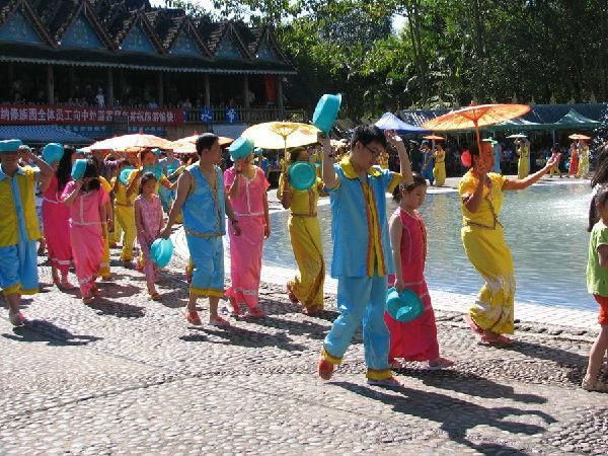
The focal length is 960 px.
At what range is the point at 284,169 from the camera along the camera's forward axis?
8.97 meters

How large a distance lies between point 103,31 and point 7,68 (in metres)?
3.82

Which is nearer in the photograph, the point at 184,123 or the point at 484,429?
the point at 484,429

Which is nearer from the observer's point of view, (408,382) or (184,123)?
(408,382)

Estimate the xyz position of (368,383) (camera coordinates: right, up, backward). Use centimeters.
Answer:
(41, -100, -619)

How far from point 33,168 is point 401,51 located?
151 ft

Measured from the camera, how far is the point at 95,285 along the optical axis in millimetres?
10648

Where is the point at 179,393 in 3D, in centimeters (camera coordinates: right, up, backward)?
(-78, -103, -602)

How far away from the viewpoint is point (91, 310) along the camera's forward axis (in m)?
9.61

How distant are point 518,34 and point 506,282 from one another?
41.0 m

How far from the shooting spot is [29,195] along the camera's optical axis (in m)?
8.95

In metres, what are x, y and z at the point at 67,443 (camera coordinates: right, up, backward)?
(-1.24, -1.13, -5.04)

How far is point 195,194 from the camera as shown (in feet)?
27.8

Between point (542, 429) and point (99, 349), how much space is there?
380 cm

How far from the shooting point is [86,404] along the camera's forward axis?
19.0 ft

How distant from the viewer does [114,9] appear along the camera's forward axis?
38969 mm

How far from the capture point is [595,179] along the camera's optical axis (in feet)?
19.6

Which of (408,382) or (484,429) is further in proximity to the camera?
(408,382)

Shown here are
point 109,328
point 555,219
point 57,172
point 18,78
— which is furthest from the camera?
point 18,78

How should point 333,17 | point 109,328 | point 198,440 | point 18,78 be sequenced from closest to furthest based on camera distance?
point 198,440 < point 109,328 < point 18,78 < point 333,17

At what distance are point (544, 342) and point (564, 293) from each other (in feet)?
7.90

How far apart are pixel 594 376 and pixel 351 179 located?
191 centimetres

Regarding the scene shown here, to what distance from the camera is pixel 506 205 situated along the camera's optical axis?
21.8 meters
